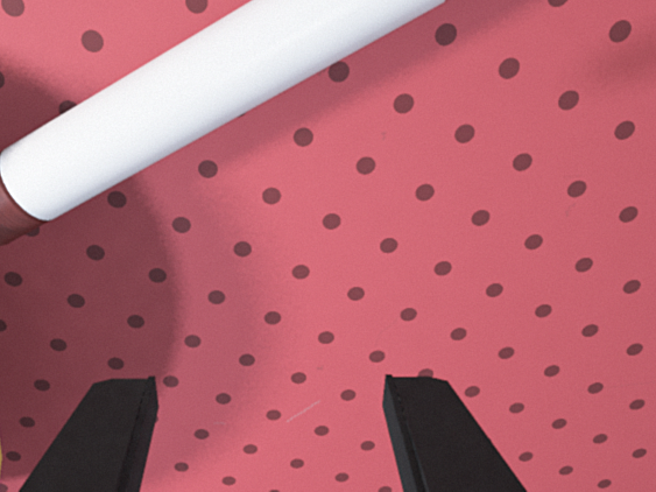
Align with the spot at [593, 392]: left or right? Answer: Right
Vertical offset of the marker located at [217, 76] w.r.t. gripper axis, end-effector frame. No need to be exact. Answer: 35 mm up
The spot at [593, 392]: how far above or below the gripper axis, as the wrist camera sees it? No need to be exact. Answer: 61 mm down
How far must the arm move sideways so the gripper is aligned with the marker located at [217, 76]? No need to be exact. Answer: 9 mm left
